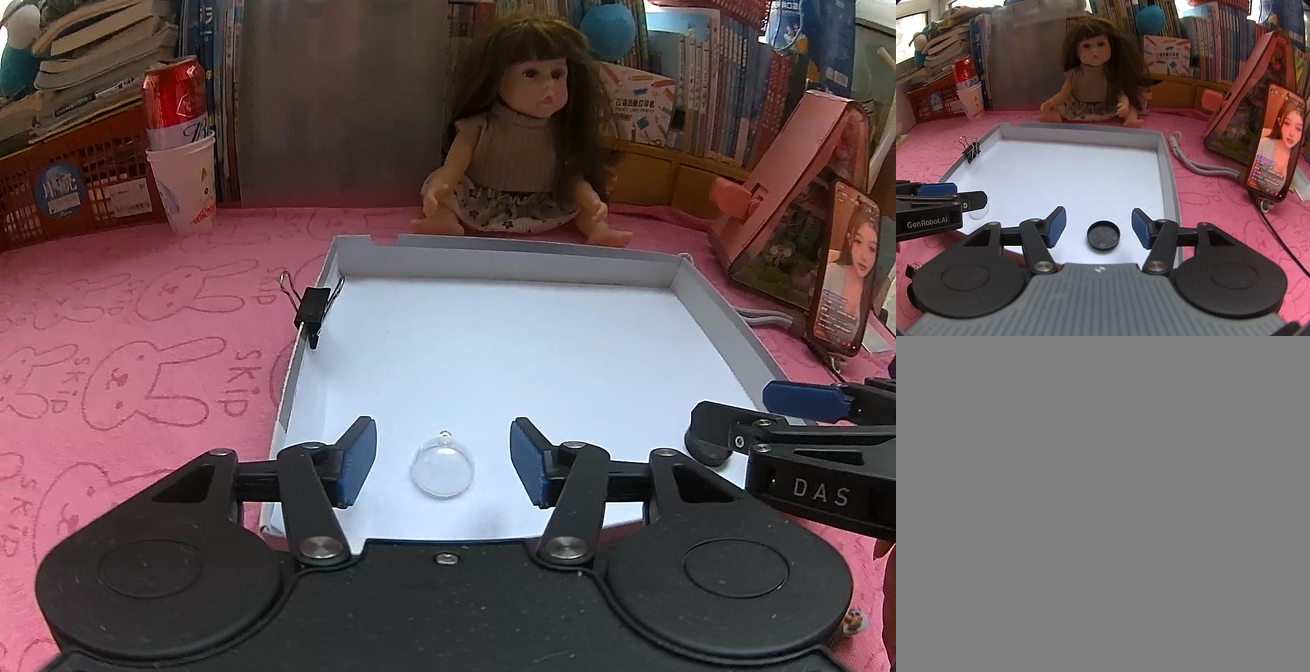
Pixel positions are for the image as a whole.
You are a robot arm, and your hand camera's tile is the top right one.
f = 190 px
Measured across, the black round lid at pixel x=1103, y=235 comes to 3.4 centimetres.
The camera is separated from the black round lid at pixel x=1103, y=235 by 18.8 centimetres.
